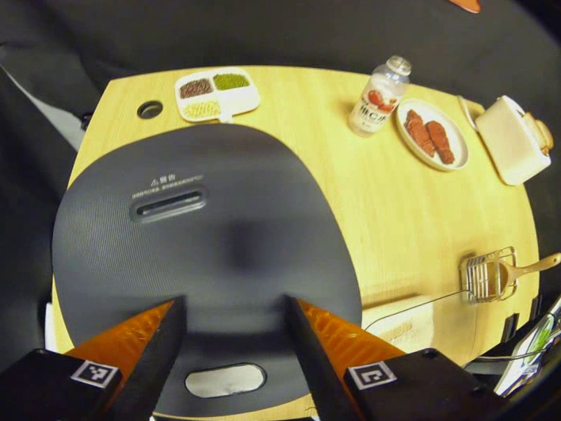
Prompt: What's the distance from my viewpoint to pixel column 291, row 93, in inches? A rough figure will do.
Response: Looks like 19in.

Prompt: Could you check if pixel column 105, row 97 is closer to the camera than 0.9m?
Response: yes

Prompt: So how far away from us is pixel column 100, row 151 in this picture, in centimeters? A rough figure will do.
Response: Somewhere near 39cm.

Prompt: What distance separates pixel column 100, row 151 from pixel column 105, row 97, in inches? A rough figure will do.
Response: Looks like 8in.

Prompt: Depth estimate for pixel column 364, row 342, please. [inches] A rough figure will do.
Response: It's 4in away.

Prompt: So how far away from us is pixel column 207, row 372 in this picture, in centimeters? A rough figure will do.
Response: I'd estimate 13cm.

